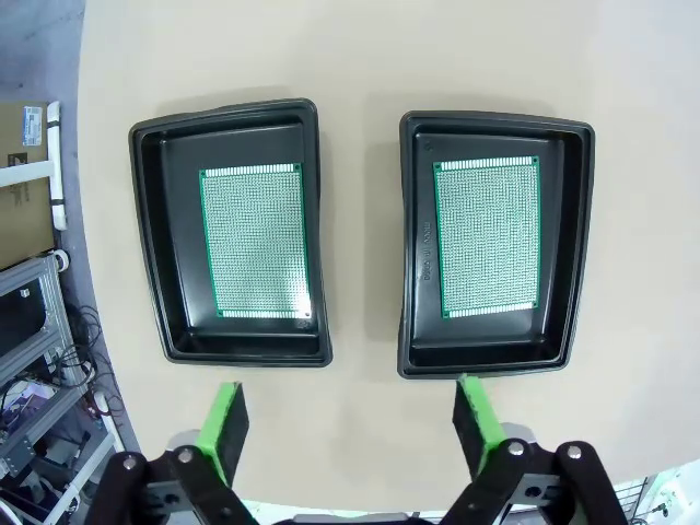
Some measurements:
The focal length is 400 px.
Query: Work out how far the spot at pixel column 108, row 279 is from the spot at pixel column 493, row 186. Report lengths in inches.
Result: Roughly 13.2 inches.
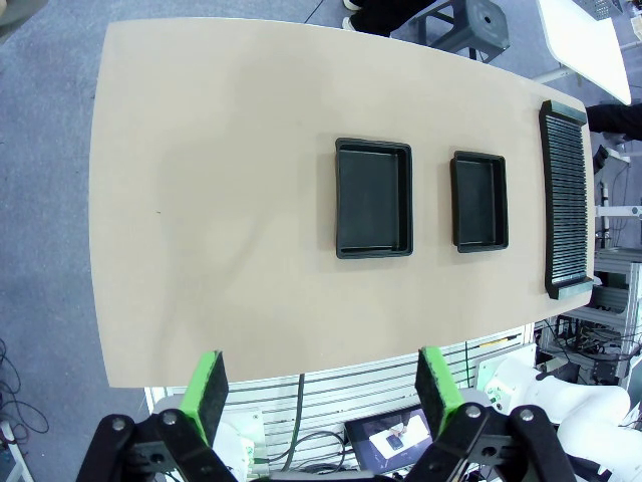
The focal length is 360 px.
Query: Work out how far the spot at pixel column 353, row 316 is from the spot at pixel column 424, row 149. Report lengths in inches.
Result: Roughly 12.9 inches.
